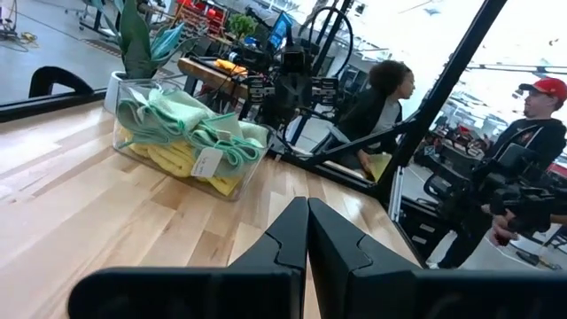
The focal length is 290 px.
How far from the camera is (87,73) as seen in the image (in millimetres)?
3119

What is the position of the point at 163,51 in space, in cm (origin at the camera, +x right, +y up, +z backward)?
(-25.4, 23.0, -59.1)

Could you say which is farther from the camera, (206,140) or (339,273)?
(206,140)

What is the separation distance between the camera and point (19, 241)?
0.865 ft

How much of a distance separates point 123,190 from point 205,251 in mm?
146

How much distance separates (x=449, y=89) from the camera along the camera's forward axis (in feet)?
2.37

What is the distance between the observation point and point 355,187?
2.653 ft

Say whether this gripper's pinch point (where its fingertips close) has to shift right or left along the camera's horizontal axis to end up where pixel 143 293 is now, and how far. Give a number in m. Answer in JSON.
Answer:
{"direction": "left", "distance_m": 0.027}

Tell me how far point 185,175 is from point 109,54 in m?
4.67

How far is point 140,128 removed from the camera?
1.452 ft

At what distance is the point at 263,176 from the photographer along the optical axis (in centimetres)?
63.2

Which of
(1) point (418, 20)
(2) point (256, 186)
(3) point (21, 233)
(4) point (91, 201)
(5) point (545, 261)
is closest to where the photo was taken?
(3) point (21, 233)

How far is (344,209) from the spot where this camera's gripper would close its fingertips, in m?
0.56

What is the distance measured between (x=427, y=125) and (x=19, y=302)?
0.81m

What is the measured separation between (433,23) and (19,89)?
4131mm

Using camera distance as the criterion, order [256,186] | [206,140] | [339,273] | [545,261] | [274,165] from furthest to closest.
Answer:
[545,261] → [274,165] → [256,186] → [206,140] → [339,273]

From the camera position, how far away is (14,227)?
27.5cm

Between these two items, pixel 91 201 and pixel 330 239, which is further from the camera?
pixel 91 201

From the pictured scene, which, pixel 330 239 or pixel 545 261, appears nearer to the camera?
pixel 330 239

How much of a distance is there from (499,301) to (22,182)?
44.1 cm

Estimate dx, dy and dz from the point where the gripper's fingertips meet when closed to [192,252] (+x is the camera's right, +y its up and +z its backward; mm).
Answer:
(-121, -89, -232)

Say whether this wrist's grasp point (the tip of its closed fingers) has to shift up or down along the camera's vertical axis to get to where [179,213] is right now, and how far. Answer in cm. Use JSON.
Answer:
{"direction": "down", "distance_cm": 5.1}

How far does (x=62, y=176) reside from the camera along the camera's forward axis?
0.36m

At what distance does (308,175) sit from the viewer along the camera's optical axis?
769 mm

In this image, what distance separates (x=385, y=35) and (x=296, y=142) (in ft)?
10.86

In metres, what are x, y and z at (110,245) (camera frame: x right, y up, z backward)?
(-0.186, -0.087, -0.302)

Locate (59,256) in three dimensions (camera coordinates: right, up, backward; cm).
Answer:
(-21.3, -8.8, -26.7)
